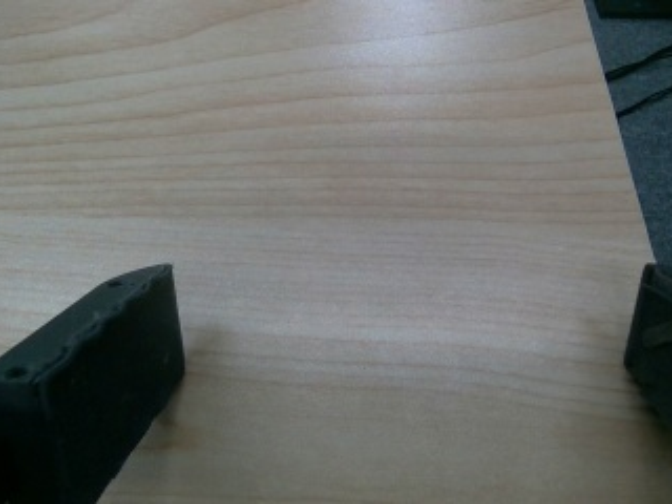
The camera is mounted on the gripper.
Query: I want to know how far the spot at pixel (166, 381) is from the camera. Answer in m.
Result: approx. 0.082 m
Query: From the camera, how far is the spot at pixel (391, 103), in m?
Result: approx. 0.128 m
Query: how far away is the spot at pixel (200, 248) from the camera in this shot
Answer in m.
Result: approx. 0.111 m
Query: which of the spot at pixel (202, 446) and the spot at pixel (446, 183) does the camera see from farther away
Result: the spot at pixel (446, 183)
